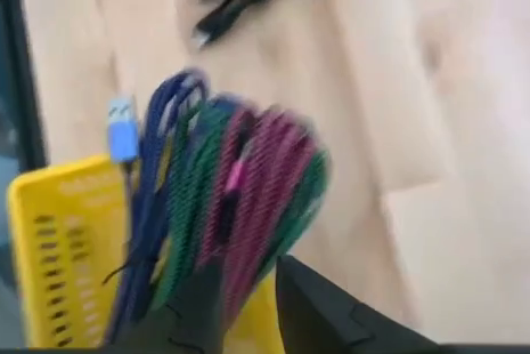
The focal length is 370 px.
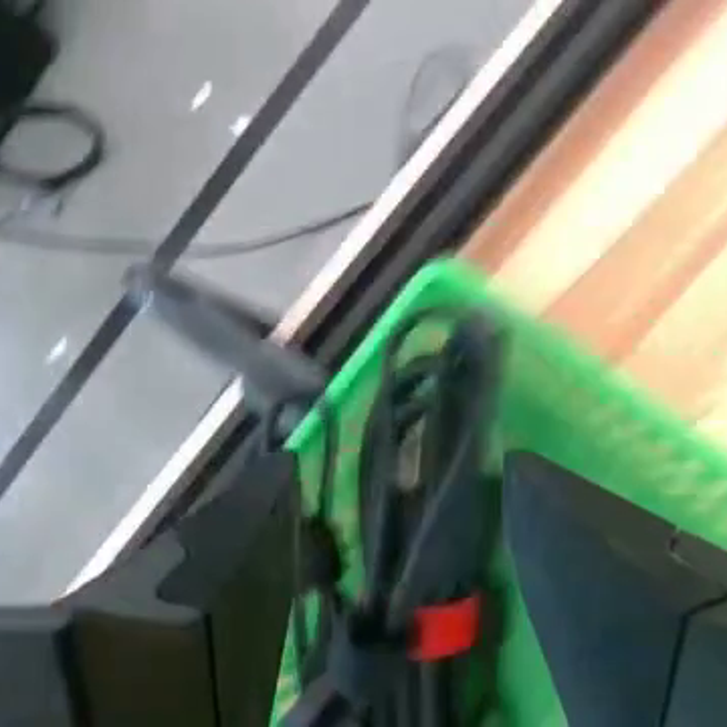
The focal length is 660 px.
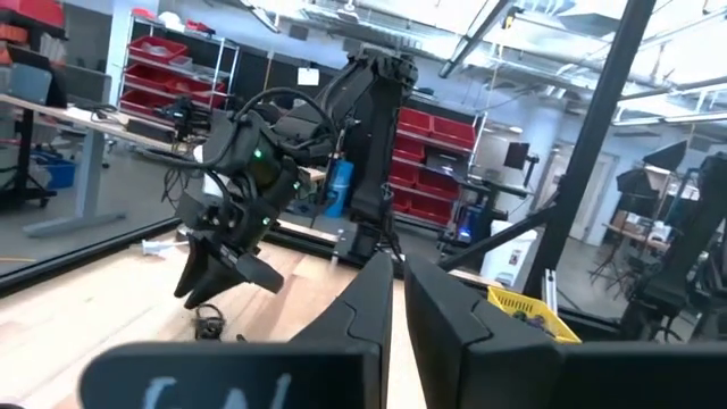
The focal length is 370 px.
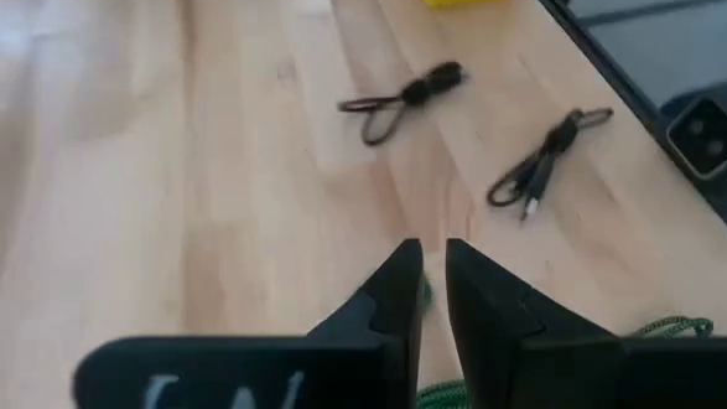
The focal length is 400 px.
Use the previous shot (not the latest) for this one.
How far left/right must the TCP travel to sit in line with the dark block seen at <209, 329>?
Left: 19.5 centimeters
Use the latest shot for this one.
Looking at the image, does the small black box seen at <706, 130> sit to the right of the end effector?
Yes
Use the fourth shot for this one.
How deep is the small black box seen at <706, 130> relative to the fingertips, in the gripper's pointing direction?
15.5 centimeters
